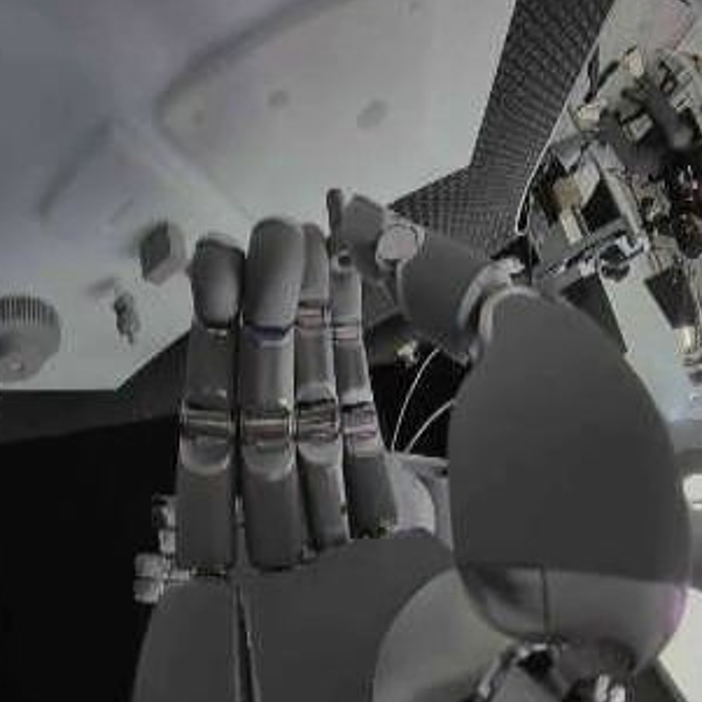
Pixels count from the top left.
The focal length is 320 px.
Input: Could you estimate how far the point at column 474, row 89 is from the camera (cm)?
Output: 15.2
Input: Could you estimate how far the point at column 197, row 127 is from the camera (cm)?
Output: 10.9
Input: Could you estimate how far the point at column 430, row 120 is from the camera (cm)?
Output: 16.6
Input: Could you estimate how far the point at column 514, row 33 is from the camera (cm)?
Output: 12.0
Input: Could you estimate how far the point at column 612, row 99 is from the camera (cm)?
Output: 139.5
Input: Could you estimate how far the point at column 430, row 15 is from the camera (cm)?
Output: 10.0
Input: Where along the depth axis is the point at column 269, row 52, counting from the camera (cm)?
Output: 9.4
